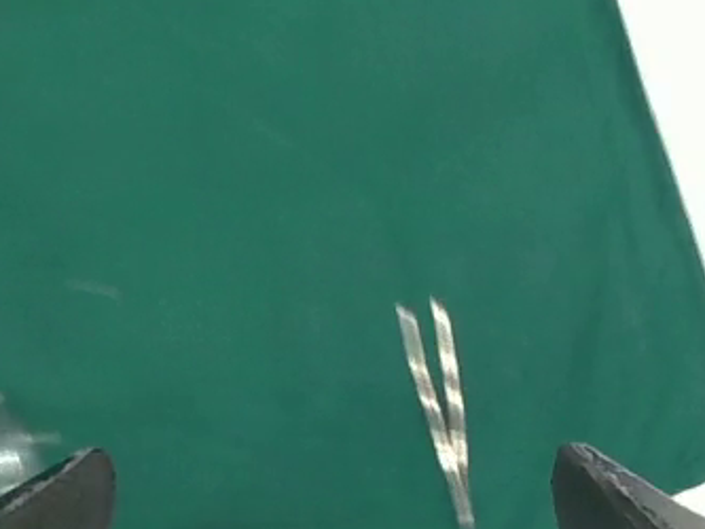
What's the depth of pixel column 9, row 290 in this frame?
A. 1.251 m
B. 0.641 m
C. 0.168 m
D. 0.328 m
D
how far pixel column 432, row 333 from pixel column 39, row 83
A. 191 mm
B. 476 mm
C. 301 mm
A
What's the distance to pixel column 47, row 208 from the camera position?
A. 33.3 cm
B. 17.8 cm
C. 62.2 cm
A
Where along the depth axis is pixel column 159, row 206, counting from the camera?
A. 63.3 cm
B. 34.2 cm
B
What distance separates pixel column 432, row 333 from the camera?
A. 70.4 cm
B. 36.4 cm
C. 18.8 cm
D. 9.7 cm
B
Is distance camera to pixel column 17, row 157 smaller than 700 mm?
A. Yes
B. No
A
